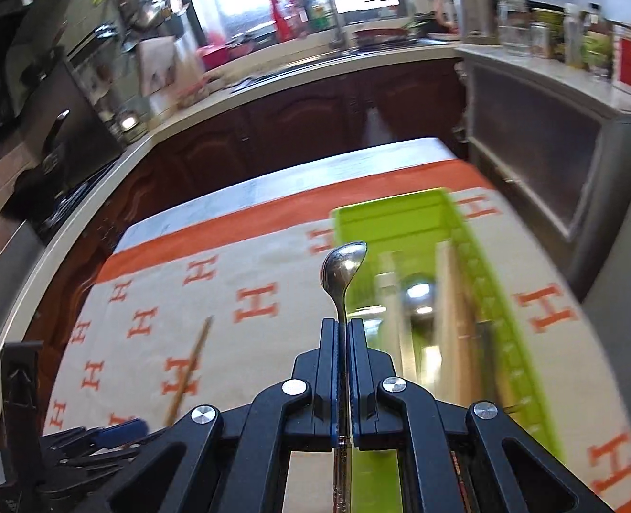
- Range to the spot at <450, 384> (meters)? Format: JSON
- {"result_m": 0.162}
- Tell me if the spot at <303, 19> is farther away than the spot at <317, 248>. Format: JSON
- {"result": true}
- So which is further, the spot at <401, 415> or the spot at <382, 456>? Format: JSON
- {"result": "spot at <382, 456>"}
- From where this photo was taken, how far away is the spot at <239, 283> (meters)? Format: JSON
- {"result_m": 0.322}
